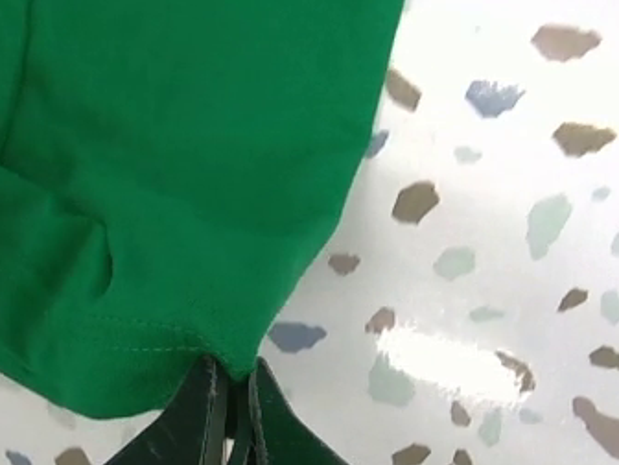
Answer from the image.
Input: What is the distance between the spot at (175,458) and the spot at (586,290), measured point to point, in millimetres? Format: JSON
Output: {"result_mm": 199}
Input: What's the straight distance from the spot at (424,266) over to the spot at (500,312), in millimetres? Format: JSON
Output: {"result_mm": 31}
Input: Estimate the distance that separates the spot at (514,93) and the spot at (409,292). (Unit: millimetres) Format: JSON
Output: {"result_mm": 73}
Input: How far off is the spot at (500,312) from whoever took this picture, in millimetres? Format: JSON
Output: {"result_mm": 254}
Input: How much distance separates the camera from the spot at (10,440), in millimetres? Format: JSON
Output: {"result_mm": 253}
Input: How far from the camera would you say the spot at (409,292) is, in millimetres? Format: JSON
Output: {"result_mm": 252}
